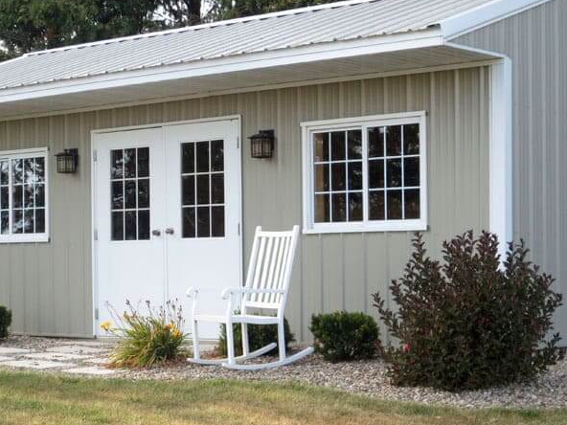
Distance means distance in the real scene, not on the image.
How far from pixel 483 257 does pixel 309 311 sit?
227cm

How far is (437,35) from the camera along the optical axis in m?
7.13

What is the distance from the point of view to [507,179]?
25.7 feet

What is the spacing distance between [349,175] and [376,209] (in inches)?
13.6

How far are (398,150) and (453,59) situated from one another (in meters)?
0.82

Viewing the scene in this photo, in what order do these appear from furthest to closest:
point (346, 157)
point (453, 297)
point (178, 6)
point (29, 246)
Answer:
point (178, 6), point (29, 246), point (346, 157), point (453, 297)

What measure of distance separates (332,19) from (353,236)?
1904 mm

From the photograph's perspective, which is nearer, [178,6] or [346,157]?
[346,157]

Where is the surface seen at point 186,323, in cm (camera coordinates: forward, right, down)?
(946, -81, 92)

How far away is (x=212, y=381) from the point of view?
275 inches

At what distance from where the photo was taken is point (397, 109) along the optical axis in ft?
27.2

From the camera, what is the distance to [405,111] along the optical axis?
8.27m

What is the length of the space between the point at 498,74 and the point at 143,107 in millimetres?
3255

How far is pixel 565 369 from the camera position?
24.8 ft

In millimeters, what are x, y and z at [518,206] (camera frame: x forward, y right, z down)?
(8029, 1653, -44)

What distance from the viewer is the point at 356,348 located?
7787 millimetres

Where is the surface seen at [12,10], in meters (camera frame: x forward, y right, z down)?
(16.82, -4.04, -3.03)

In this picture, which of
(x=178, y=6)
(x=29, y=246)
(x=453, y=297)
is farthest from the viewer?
(x=178, y=6)

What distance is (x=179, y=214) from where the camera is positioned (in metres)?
9.50

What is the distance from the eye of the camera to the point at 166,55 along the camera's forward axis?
920cm

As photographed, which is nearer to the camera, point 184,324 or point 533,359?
point 533,359

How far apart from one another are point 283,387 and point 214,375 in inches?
27.7

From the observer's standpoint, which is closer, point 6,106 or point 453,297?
point 453,297
